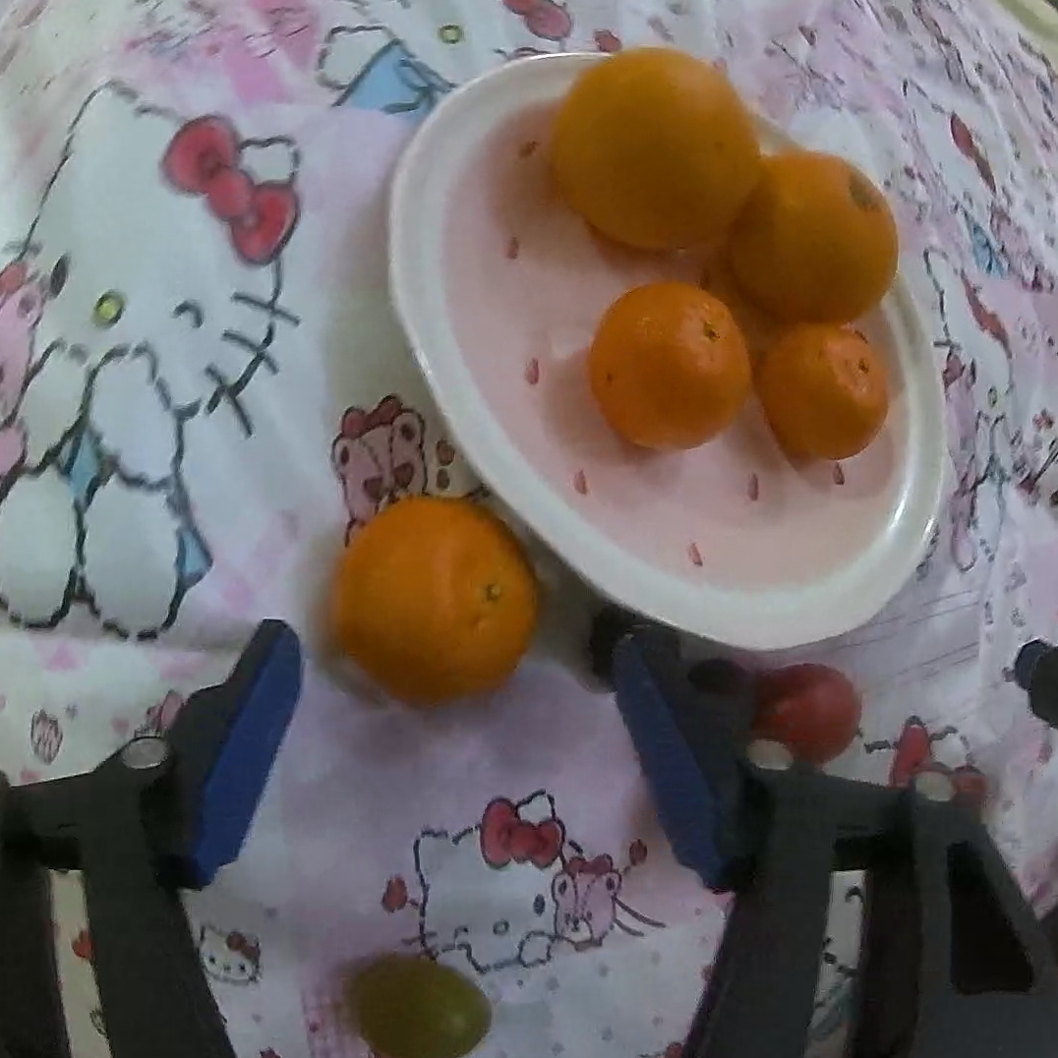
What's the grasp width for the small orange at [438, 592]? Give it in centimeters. About 4.2 cm.
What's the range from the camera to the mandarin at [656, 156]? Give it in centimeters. About 13.6 cm.
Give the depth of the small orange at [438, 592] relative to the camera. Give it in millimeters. About 113 mm.
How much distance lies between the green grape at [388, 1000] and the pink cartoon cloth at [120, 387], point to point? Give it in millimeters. About 147 mm.
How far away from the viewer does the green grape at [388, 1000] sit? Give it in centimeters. About 9.8 cm.
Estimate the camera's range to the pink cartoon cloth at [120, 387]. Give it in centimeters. About 11.3 cm.
